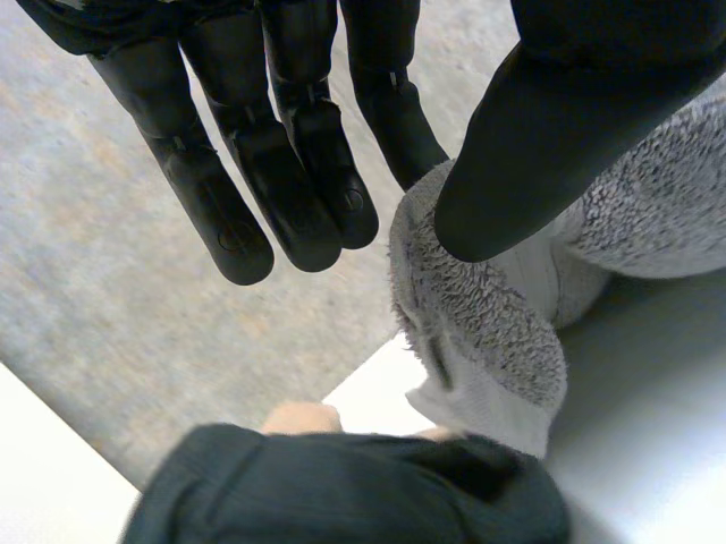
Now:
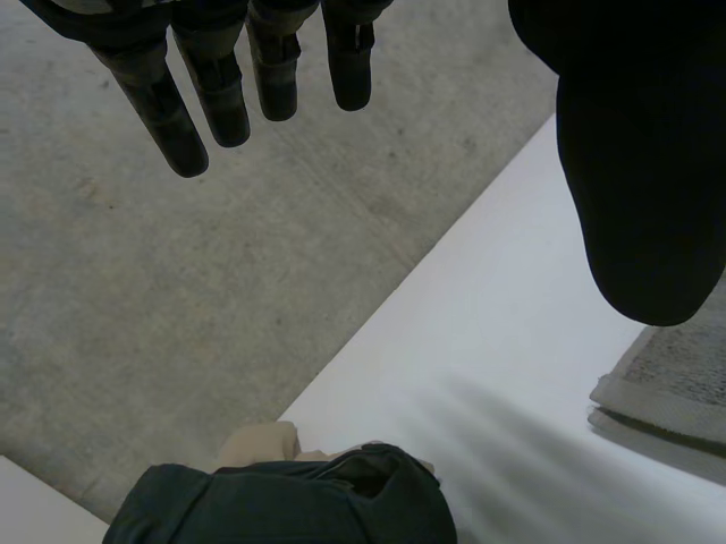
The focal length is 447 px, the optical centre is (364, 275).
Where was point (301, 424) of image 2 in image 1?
[343, 410]
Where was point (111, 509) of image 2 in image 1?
[142, 474]
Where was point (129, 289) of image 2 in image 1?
[185, 251]
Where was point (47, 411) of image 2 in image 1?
[91, 366]
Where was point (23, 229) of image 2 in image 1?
[90, 180]
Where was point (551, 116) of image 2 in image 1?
hidden
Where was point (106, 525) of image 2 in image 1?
[135, 490]
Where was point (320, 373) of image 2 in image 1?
[367, 361]
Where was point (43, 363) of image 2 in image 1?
[93, 316]
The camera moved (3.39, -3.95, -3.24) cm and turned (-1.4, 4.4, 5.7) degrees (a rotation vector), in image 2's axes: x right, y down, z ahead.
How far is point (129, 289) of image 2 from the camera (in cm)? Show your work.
In image 1: (185, 251)
Lens distortion: small
Without the rotation = (185, 251) rotated by (1.4, -4.4, -5.7) degrees = (142, 259)
Disparity in y = 259 - 289 = -30 px
Pixels from centre = 259 - 275 = -16 px
Depth = (focal length * move down - pixels from centre * move ahead) / disparity = (447 * (-3.95) - (-16) * (-3.24)) / (-30) = (-1765.65 - 51.84) / (-30) = -1817.49 / (-30) = 60.6 cm
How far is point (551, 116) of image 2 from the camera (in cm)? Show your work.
In image 1: hidden, so can't triangulate
Depth by eye ~ 77.2 cm
